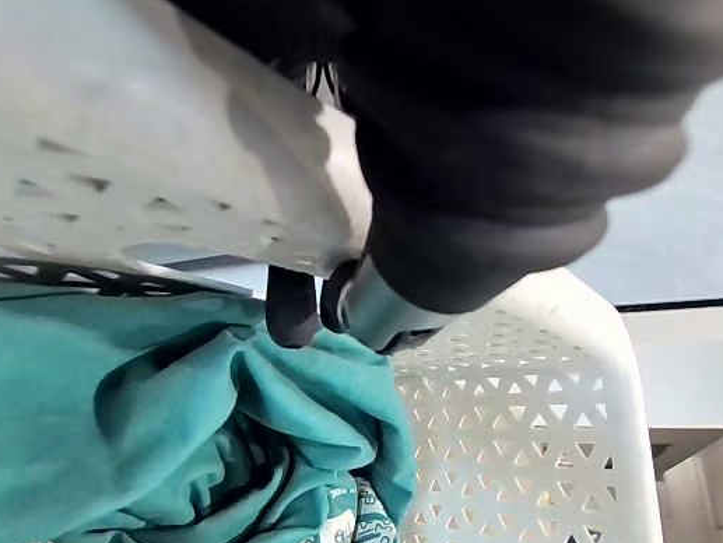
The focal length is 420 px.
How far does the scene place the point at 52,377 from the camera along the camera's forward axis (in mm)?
121

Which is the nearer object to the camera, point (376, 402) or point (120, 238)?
point (120, 238)

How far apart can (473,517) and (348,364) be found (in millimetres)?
90

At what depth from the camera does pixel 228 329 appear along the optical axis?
147 mm

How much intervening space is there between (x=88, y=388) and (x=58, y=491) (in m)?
0.029

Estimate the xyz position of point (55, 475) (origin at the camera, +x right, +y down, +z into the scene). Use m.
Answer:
(-0.088, 0.058, 0.120)

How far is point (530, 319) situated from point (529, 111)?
11.3 cm

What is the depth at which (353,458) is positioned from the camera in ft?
0.615

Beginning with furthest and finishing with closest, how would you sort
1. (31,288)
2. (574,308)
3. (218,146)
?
(574,308), (31,288), (218,146)

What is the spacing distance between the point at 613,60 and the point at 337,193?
0.048 meters

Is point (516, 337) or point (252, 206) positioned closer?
point (252, 206)

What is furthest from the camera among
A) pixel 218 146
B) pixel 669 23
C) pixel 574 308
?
pixel 574 308

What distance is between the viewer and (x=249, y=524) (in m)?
0.172

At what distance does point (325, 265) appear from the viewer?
98mm

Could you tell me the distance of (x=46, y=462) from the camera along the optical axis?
12.0cm

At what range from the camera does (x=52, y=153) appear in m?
0.057

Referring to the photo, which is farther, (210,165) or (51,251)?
(51,251)

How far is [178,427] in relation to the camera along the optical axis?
0.430ft

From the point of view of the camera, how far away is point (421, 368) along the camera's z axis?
0.733 ft

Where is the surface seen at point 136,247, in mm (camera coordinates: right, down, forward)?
(-50, -5, 93)

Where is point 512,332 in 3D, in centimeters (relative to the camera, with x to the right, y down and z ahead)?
(5.4, 2.2, 15.4)

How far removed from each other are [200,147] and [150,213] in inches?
0.85

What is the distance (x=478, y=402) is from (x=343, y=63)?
0.599 feet
